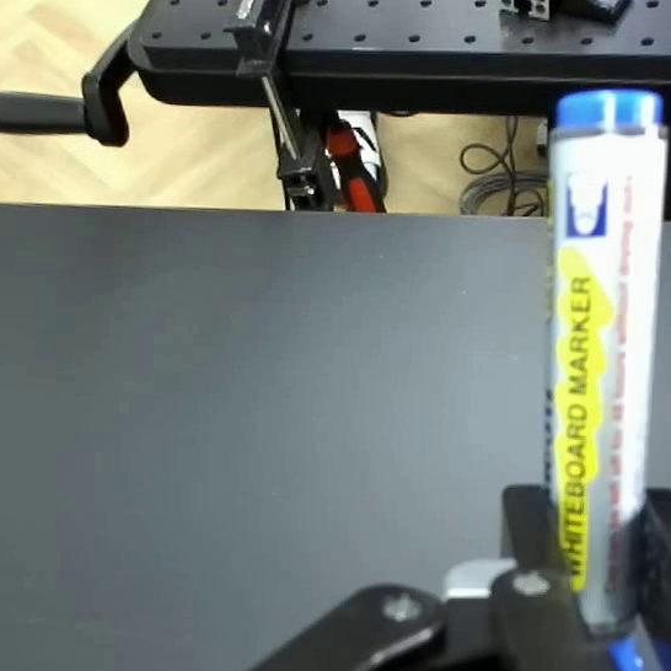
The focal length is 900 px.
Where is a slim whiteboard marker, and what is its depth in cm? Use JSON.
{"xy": [605, 368], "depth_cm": 14.8}
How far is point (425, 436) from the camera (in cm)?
40.9
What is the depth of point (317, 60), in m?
0.48
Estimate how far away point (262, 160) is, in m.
1.59
